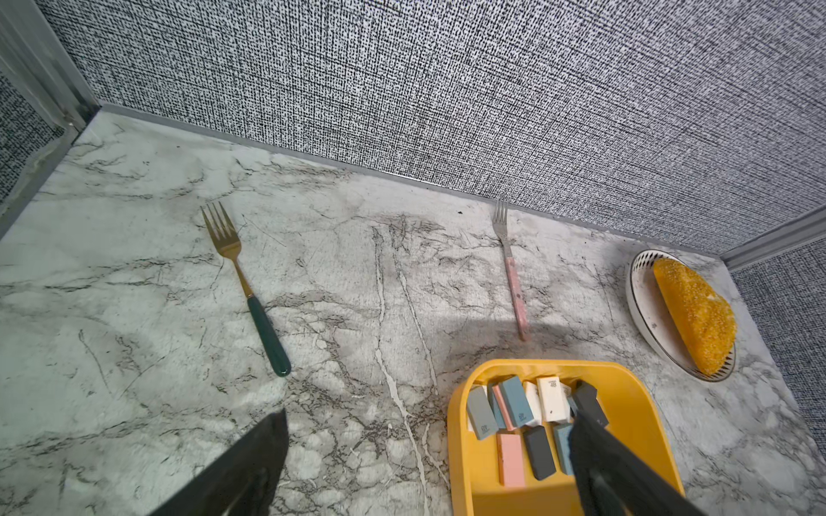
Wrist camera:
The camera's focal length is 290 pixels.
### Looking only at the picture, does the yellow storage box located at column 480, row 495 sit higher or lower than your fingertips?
Lower.

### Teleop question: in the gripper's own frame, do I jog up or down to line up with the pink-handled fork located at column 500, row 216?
Down.

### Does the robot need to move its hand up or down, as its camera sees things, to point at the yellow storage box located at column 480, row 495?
Down.

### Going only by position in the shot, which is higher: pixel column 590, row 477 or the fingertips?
The fingertips.

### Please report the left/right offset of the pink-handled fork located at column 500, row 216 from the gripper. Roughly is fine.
13 cm right.

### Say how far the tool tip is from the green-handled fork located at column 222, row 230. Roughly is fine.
About 32 cm.

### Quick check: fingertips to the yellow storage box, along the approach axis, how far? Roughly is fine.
About 9 cm.

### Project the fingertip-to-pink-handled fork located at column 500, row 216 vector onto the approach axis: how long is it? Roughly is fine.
About 38 cm.

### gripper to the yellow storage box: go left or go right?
Right.

